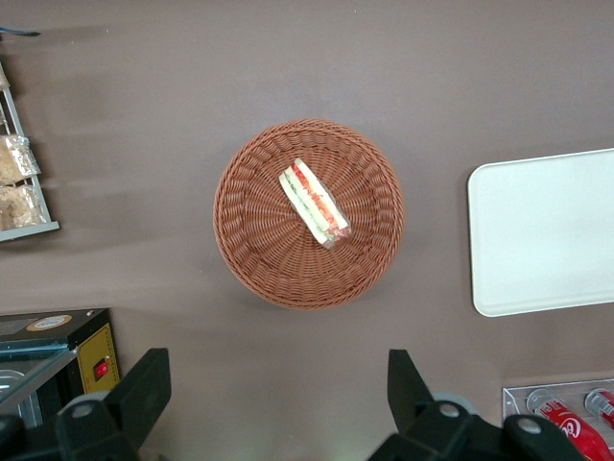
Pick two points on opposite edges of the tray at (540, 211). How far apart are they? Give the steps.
True span ~ 26.3 cm
Edge pixels: (540, 159), (547, 310)
Apparent span = sqrt((547 - 540)**2 + (310 - 159)**2) = 151 px
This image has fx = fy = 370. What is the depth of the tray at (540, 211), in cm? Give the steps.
Distance from the camera = focal length * true span / apparent span = 370 * 26.3 / 151 = 64.4 cm
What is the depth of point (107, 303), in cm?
64.6
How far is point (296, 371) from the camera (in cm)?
67.1
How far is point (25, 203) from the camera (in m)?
0.57
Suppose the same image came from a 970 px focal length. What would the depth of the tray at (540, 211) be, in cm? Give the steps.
Distance from the camera = focal length * true span / apparent span = 970 * 26.3 / 151 = 168.9 cm
